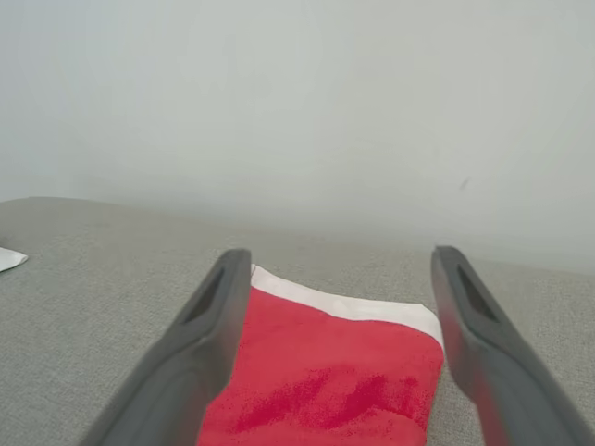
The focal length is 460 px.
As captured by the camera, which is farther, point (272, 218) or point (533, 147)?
point (272, 218)

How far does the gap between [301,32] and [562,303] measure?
1.198 ft

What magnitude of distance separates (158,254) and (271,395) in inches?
9.24

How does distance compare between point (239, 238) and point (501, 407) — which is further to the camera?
point (239, 238)

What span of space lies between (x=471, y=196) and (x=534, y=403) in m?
0.457

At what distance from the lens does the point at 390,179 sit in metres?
0.523

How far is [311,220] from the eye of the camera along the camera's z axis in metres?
0.608

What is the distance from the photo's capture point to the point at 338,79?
1.612ft

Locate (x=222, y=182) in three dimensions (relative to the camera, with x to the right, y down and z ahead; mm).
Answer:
(-101, -55, 642)

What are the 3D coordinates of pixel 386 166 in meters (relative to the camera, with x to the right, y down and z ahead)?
(0.104, -0.066, 0.517)

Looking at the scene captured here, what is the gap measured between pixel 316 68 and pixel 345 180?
0.133m

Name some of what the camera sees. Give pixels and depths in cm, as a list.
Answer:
- folded garment [317, 416]: 23.2 cm

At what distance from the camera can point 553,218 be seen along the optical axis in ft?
1.501

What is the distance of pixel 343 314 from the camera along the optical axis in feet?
0.923

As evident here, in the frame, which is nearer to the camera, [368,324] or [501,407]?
[501,407]

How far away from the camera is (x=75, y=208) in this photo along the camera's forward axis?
1.892 ft

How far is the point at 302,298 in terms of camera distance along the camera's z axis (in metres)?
0.294

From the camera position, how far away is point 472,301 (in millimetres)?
89
